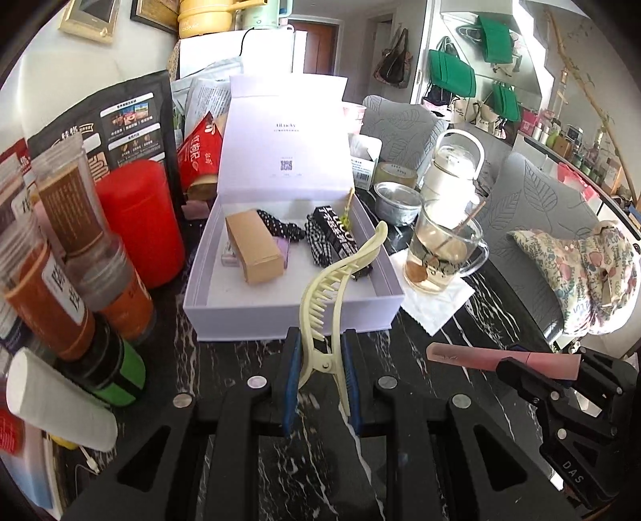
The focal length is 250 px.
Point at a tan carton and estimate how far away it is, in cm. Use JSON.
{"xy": [252, 251], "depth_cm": 26.9}
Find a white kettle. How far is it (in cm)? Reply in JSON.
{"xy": [452, 168], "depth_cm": 35.3}
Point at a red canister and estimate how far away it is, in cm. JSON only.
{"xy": [140, 224], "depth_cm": 21.6}
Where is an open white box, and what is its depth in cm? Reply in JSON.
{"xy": [280, 316], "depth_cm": 23.1}
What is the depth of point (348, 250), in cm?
32.0
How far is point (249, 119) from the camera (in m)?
0.375
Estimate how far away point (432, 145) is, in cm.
55.5
